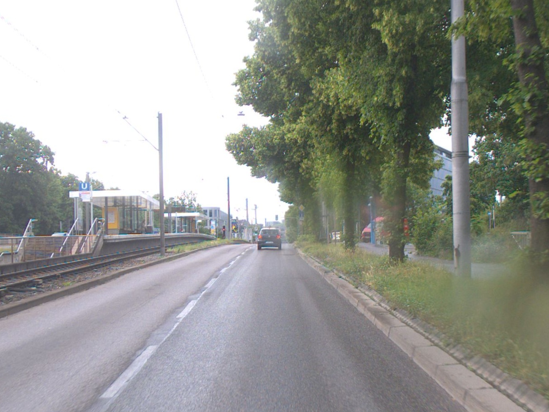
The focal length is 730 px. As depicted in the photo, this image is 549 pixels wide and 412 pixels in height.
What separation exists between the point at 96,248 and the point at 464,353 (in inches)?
1298

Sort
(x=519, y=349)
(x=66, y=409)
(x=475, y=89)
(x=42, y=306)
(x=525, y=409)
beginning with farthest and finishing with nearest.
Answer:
(x=475, y=89) > (x=42, y=306) > (x=519, y=349) > (x=66, y=409) > (x=525, y=409)

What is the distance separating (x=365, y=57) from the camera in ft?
60.7

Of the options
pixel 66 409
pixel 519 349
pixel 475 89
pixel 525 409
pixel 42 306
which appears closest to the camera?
pixel 525 409

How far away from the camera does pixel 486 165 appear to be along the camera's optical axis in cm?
6373

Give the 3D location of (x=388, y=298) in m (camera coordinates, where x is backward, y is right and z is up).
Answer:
(-12.97, 2.02, -1.56)

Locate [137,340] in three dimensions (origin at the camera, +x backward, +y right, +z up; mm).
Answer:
(-10337, -1932, -1803)

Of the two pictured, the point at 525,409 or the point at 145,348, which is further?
the point at 145,348

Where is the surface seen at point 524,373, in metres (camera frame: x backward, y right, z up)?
(-6.33, 2.18, -1.39)

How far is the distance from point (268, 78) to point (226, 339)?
21.6 metres

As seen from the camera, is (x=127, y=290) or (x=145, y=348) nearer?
(x=145, y=348)

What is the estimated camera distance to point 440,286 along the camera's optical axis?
14.2 m

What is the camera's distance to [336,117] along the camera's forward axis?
2792cm

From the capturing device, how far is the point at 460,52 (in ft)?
52.8

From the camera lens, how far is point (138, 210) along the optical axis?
2680 inches

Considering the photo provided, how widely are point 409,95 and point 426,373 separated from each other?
39.0 ft

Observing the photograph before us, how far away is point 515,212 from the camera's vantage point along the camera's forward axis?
6913 cm

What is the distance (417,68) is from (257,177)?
36.1 meters

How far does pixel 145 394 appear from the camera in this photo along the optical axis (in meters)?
6.89

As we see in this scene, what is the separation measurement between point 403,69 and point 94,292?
9.14 m

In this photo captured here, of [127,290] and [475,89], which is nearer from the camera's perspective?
[475,89]

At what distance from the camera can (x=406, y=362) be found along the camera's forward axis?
849cm

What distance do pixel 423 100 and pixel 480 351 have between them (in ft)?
41.0
